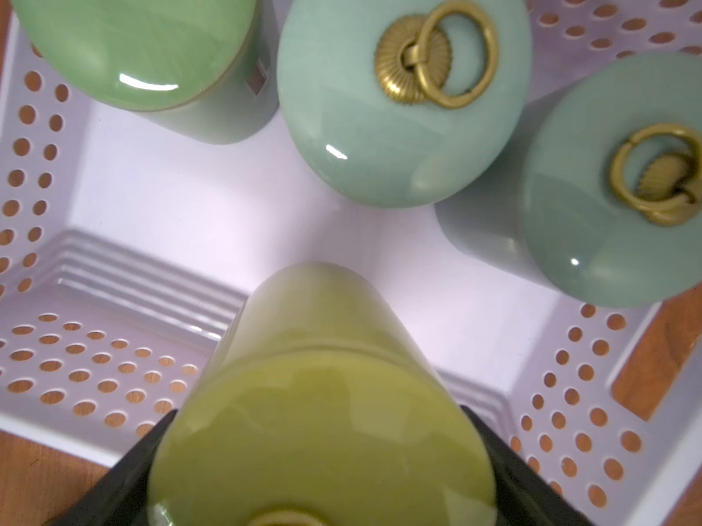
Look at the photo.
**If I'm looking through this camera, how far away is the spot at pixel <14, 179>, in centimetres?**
roughly 12.8 centimetres

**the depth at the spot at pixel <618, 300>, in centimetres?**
roughly 11.7 centimetres

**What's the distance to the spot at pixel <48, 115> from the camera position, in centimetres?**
roughly 13.3 centimetres

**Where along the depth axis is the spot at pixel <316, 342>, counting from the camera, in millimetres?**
roughly 71 millimetres

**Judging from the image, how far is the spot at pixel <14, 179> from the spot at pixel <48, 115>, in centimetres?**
roughly 3.4 centimetres

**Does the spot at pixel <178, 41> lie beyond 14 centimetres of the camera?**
no

